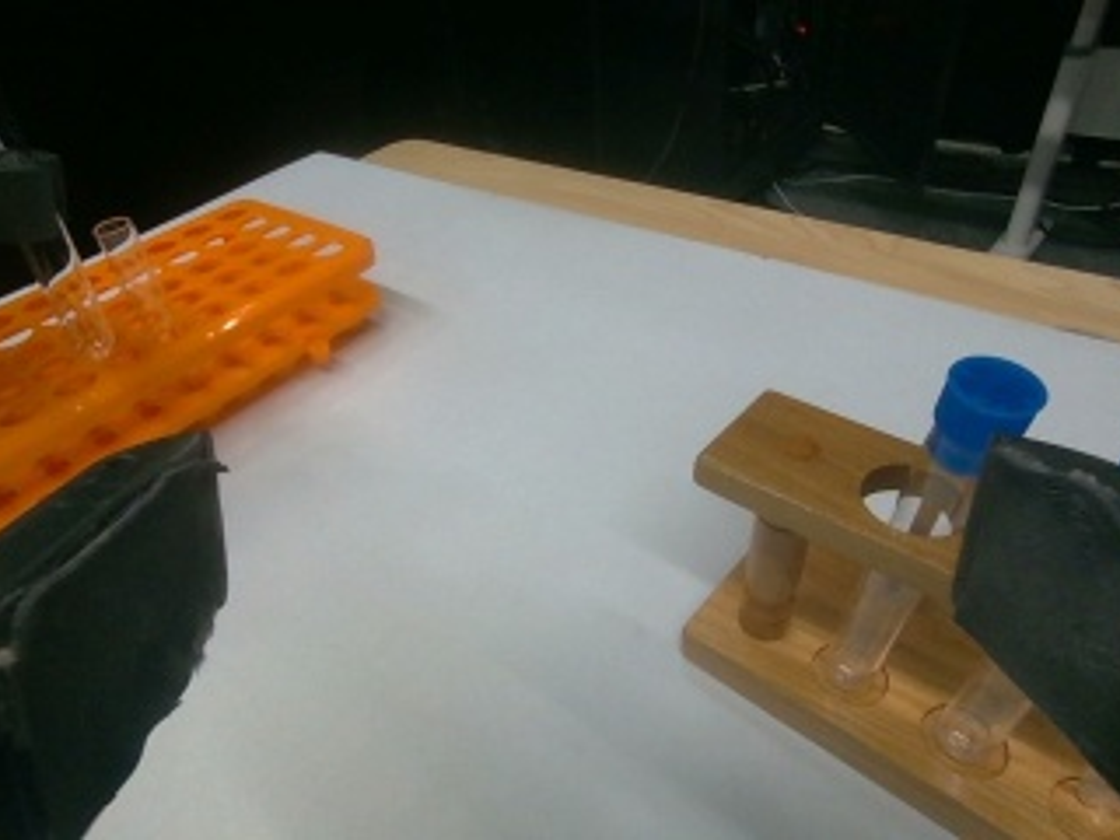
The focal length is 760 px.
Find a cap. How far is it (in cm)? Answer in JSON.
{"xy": [992, 397], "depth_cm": 13.6}
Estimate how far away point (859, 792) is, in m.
0.200
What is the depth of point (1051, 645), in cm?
7.3
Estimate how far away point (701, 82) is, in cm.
146.3
